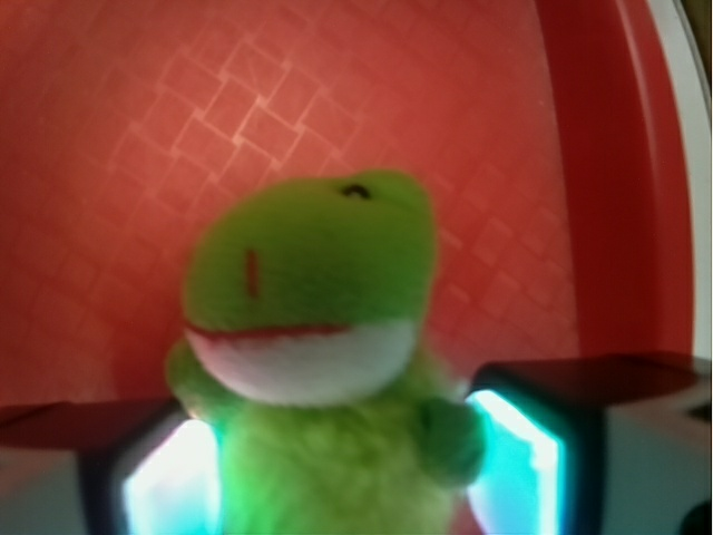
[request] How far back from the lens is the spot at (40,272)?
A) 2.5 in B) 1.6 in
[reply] A
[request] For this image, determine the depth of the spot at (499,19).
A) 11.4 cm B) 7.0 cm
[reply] B
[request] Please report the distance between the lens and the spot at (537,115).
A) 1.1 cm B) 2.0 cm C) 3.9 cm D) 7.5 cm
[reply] D
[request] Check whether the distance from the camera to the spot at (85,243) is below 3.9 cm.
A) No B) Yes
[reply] A
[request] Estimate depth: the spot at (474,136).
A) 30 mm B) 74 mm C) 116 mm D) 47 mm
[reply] B
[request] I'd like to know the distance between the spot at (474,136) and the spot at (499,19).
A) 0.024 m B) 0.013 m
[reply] A
